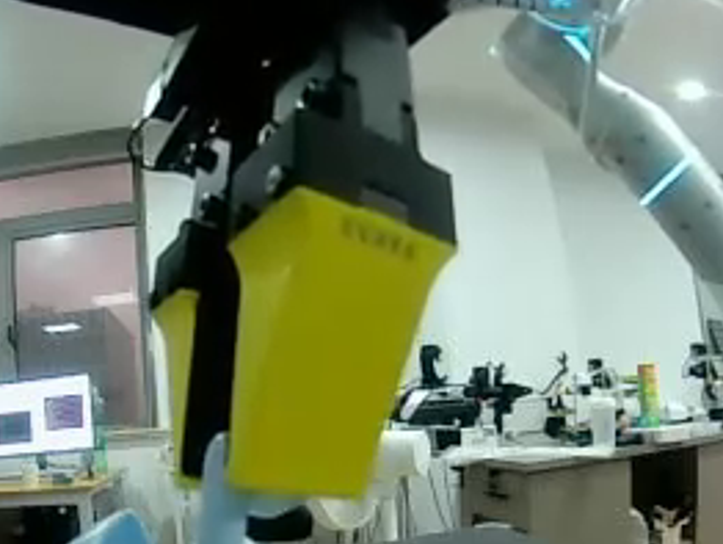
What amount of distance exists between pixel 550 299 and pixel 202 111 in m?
2.980

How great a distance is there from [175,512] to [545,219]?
7.837ft

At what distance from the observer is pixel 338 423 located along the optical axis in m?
0.075

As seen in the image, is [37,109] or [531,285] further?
[531,285]

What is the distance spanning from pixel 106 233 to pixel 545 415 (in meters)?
2.330

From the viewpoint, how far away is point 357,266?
0.241ft

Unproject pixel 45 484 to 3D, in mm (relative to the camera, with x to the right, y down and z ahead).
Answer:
(-1059, 689, 1647)

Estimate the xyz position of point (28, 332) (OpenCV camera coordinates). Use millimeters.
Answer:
(-1683, 249, 2615)

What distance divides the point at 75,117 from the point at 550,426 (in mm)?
2611

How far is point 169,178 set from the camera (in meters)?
2.876

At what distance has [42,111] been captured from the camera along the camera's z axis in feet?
8.056

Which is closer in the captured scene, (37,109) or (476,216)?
(37,109)

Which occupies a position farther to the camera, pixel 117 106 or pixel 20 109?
pixel 117 106

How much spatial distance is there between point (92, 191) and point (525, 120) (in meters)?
2.416

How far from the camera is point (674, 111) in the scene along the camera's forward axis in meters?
2.964

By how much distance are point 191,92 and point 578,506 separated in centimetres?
155.8

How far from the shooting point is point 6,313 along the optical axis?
260.6 centimetres

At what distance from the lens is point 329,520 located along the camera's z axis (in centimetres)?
114.0

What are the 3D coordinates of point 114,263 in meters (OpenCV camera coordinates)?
(-1.248, -0.079, 2.803)

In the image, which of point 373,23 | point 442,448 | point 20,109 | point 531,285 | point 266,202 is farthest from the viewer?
point 531,285

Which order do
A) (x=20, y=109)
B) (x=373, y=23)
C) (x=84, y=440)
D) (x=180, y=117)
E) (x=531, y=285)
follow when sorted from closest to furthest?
(x=373, y=23) < (x=180, y=117) < (x=84, y=440) < (x=20, y=109) < (x=531, y=285)

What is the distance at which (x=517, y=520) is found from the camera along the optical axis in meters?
1.445

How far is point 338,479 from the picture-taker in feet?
0.247
